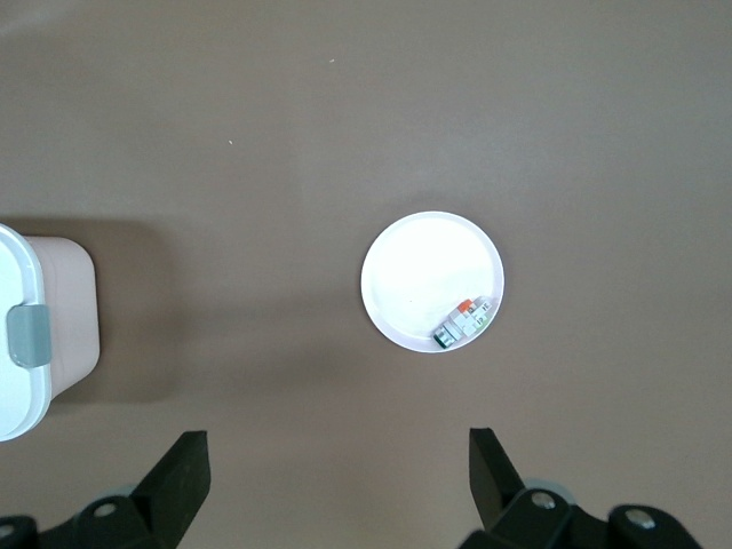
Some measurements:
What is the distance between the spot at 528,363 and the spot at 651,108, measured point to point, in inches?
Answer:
14.3 in
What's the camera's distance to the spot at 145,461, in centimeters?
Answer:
63.1 cm
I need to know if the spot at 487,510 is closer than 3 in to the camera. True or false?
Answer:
False
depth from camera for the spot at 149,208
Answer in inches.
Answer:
23.2 in
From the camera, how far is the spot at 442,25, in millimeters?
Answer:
552 mm
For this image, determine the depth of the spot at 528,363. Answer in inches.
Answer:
23.6 in
